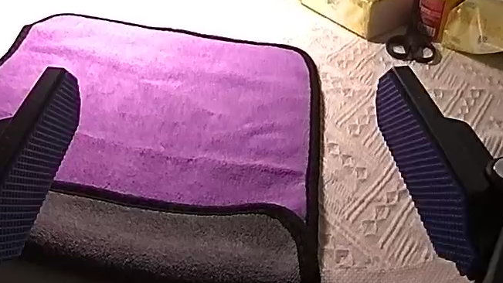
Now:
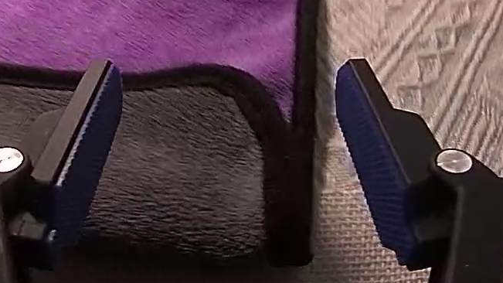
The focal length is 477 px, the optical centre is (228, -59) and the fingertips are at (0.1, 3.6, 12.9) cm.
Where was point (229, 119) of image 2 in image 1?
[276, 229]
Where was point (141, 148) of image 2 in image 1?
[228, 243]
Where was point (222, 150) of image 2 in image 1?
[273, 243]
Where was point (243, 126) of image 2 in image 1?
[284, 232]
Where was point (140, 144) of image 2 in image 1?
[227, 241]
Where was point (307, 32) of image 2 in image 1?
[312, 191]
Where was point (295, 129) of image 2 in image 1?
[310, 237]
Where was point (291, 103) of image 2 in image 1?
[306, 225]
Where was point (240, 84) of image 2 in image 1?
[281, 213]
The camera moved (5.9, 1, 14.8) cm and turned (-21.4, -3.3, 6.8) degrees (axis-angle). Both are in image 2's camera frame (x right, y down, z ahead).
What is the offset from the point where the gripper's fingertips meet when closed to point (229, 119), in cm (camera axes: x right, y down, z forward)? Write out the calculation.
Match in image 1: (276, 229)
Lens distortion: too large to triangulate
Depth ~ 14.5 cm
Right of the camera ~ 0.0 cm
Down from the camera ~ 5.7 cm
From the fingertips = (right, down, depth) - fingertips = (0.0, 5.7, 14.5) - (0.1, 3.6, 12.9) = (-0.1, 2.1, 1.6) cm
Between the fingers? no
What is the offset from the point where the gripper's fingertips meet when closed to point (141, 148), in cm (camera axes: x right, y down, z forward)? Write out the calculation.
Match in image 1: (228, 243)
Lens distortion: too large to triangulate
Depth ~ 14.2 cm
Right of the camera ~ -2.8 cm
Down from the camera ~ 6.7 cm
From the fingertips = (right, down, depth) - fingertips = (-2.8, 6.7, 14.2) - (0.1, 3.6, 12.9) = (-2.9, 3.1, 1.3) cm
Between the fingers? no
